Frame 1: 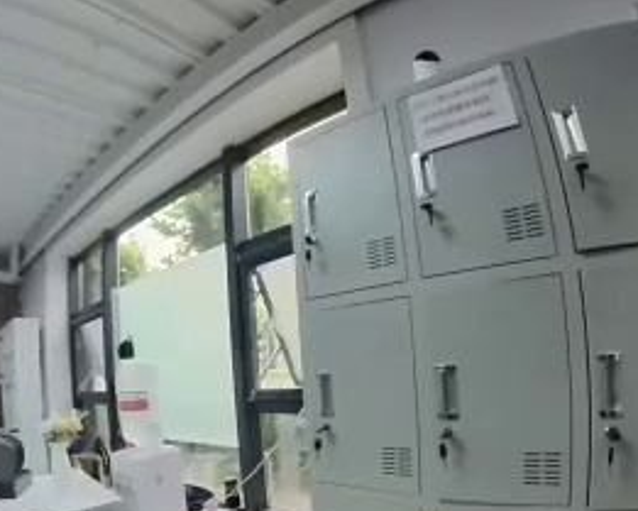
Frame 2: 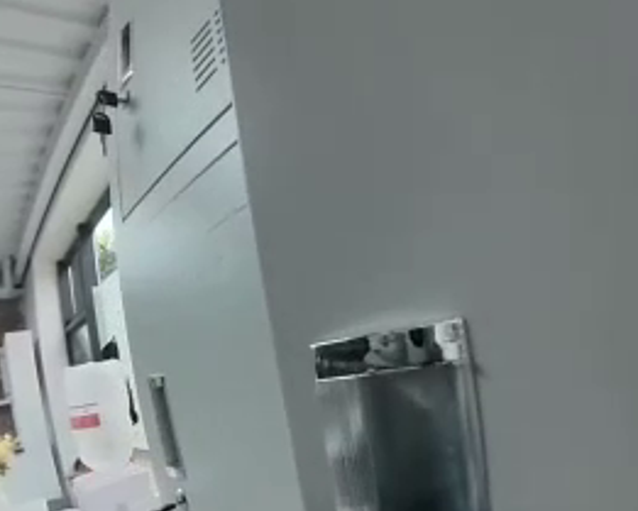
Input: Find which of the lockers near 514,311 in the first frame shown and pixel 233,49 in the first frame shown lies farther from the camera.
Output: pixel 233,49 in the first frame shown
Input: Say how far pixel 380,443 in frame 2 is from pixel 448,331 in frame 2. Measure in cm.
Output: 6.6
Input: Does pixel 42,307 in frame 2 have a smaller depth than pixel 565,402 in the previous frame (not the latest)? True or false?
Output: False.
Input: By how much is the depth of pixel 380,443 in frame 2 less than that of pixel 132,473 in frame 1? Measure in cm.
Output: 132.0
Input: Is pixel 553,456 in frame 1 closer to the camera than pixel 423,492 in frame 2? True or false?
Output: False.
